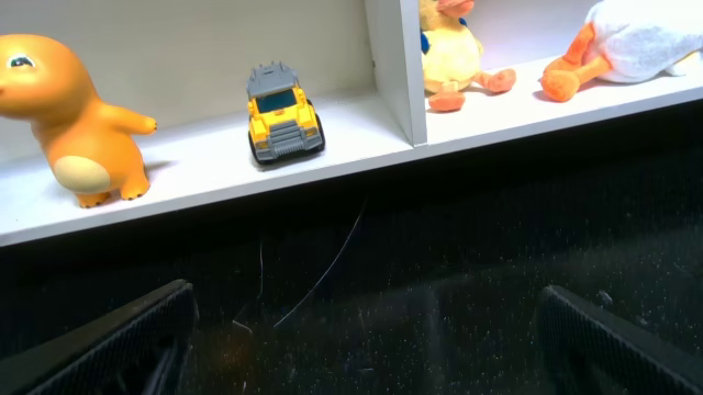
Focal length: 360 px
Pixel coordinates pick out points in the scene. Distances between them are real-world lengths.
Going straight from the spot at pixel (115, 42) to the spot at pixel (100, 249) covers 24.6 cm.
Seen from the camera, the spot at pixel (20, 221) lies at a depth of 31.8 cm.
Of the spot at pixel (615, 178) and the spot at pixel (618, 136), the lower depth value goes to the spot at pixel (615, 178).
Measured in 3D, the distance from the spot at pixel (615, 178) to the spot at pixel (20, 221) is 57.7 cm.
As the crow flies, the spot at pixel (651, 64) to the spot at pixel (618, 136) is 16.0 cm.
From the viewpoint of this photo, the spot at pixel (75, 151) is 27.2 cm away.
The spot at pixel (115, 42) lies at roughly 40.5 cm from the camera.
From where the picture was taken, the spot at pixel (651, 64) is about 29.3 cm away.
